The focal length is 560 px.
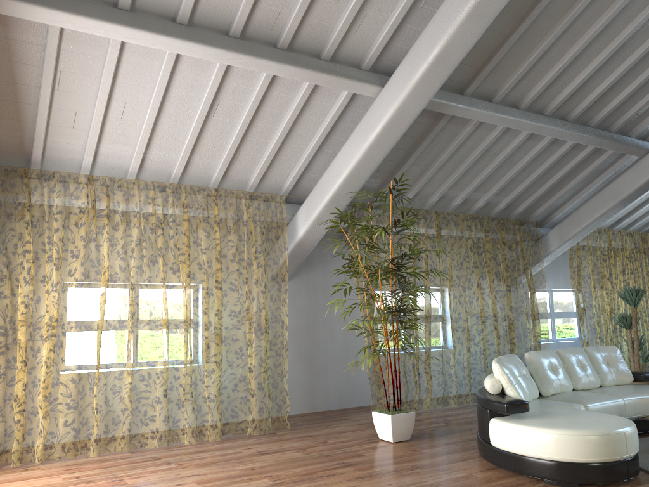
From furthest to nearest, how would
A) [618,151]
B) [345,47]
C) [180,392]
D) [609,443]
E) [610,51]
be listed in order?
[180,392]
[618,151]
[610,51]
[345,47]
[609,443]

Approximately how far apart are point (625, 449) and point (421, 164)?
3896 millimetres

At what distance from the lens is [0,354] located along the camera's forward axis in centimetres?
1191

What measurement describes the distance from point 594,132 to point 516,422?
168 inches

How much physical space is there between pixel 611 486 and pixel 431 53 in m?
3.43

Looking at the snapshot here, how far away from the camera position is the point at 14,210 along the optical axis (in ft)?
39.8

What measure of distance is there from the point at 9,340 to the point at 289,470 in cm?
994

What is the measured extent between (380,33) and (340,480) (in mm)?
3677

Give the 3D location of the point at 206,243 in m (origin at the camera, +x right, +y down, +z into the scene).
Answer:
(-2.52, -0.01, 11.98)

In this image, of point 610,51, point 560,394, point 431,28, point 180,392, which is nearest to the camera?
point 431,28

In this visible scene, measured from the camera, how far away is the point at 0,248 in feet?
40.7

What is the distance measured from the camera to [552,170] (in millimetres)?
7681

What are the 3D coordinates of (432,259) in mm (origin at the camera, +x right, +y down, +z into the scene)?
(2288, 329, 11903)

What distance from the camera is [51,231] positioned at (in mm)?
12382

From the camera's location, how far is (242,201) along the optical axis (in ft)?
39.3

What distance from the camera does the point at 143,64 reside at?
4.60 meters

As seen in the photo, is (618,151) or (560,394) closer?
(560,394)

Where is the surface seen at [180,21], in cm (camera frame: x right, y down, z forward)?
(-109, -169, 428)

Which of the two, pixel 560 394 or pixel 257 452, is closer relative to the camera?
pixel 257 452

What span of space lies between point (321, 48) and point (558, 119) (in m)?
3.24

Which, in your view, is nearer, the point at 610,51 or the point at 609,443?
the point at 609,443

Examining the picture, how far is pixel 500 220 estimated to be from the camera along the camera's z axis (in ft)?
41.6

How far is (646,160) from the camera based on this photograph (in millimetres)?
7405
